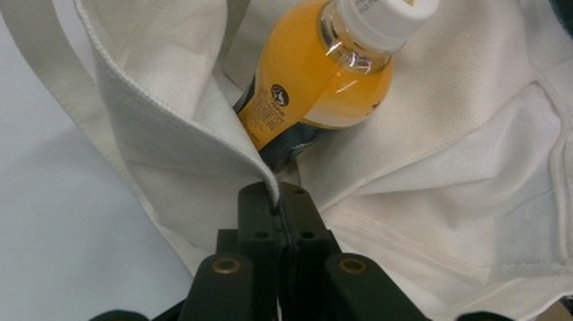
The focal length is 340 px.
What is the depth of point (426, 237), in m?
0.234
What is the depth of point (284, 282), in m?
0.085
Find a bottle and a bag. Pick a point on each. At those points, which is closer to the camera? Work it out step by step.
Bottle: pixel (317, 89), depth ≈ 14.2 cm
Bag: pixel (455, 252), depth ≈ 23.5 cm
Compare the depths: 14.2 < 23.5
Answer: bottle
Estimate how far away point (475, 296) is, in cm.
23.2
